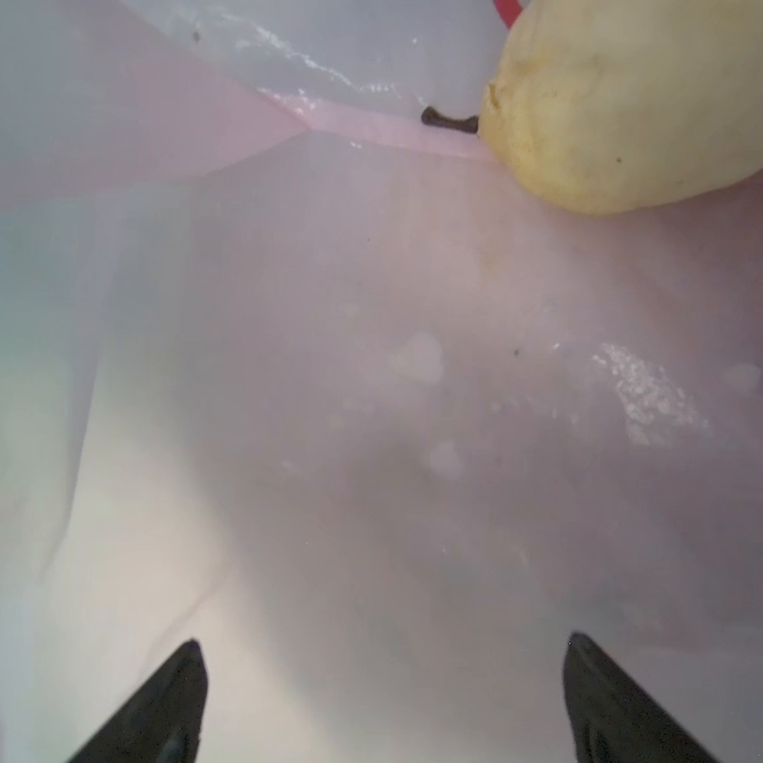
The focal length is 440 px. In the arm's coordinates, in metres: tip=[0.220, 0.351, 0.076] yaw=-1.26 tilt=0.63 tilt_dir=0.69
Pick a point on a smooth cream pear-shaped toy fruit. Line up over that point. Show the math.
Smooth cream pear-shaped toy fruit: at (643, 101)
Spot straight below the gripper: (417, 582)
Offset right in the image ≈ 0.060 m
Offset up in the image ≈ 0.113 m
Image right, in the arm's axes = (cos(yaw), sin(yaw)) = (cos(-1.26), sin(-1.26)) = (0.306, -0.952)
Image up, in the arm's axes = (-sin(yaw), cos(yaw)) = (0.952, 0.306)
Move = offset right × image right + offset up × image up = 0.060 × (0.306, -0.952) + 0.113 × (0.952, 0.306) = (0.126, -0.023) m
Target = tip + move = (0.220, 0.351) + (0.126, -0.023) = (0.346, 0.328) m
Length of the move = √(0.126² + (-0.023)²) = 0.128 m
Already lined up (within 0.02 m)? 0.128 ≥ 0.02, so no
